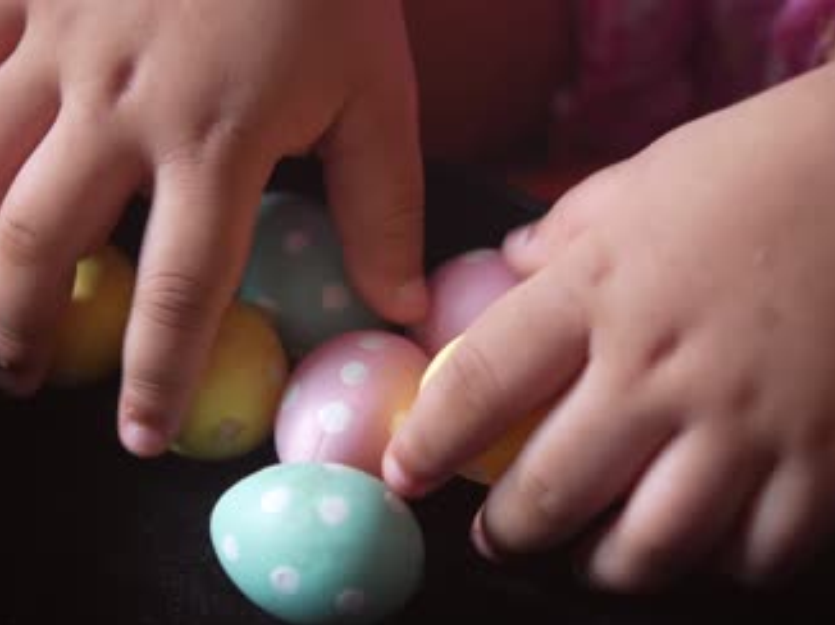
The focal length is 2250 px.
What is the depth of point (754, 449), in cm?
32.5
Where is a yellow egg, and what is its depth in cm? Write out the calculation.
Position in the image: (236, 390)
Opposite edges: (211, 459), (262, 313)
Apparent span = √((262 - 211)² + (459 - 313)²) = 155 px
Actual span ≈ 2.4 cm
Depth = focal length · actual span / apparent span = 2250 · 2.4 / 155 = 34.8 cm
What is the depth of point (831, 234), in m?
0.33
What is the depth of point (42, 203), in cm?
33.8
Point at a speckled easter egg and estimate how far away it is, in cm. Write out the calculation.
Position in the image: (318, 544)
Opposite edges: (211, 516), (421, 572)
Apparent span = √((421 - 211)² + (572 - 516)²) = 217 px
Actual span ≈ 3.1 cm
Depth = focal length · actual span / apparent span = 2250 · 3.1 / 217 = 32.1 cm
